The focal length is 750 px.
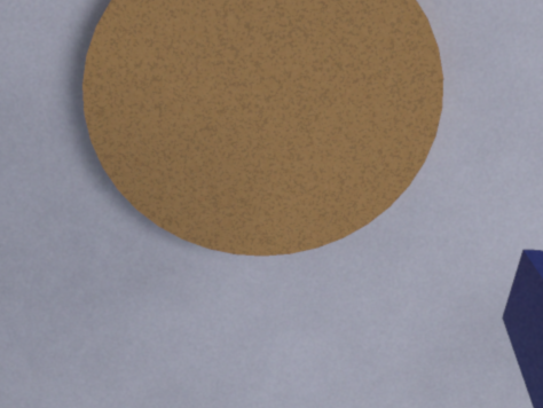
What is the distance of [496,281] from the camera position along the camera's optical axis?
0.22 m

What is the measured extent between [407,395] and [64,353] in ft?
0.37

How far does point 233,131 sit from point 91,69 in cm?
3.9

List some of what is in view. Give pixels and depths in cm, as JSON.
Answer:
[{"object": "coaster", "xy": [262, 87], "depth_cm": 18.5}]

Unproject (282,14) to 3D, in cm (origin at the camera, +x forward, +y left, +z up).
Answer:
(17.6, -0.2, 4.4)

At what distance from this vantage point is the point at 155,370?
0.790 feet

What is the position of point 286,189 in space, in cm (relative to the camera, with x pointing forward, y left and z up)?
(20.1, -0.4, 0.4)

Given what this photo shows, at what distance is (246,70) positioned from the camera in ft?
0.60

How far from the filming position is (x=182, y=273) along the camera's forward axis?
0.722 ft

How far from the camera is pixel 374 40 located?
180mm

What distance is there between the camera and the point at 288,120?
19.0 centimetres

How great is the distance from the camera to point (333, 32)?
0.585 feet

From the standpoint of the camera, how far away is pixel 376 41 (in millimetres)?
180
